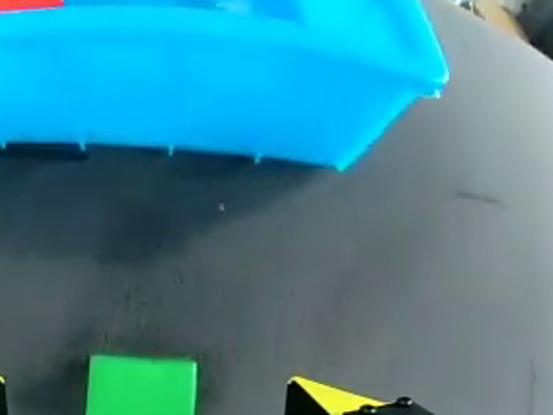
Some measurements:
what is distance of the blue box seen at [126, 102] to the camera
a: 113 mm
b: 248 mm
a
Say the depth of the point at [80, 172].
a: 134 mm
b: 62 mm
a
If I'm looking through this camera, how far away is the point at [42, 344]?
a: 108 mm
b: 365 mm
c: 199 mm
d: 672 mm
a
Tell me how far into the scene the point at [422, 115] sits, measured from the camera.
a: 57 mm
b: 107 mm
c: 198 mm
c
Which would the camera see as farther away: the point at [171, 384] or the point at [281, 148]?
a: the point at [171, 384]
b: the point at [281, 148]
b
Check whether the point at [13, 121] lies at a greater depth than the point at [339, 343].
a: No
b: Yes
a
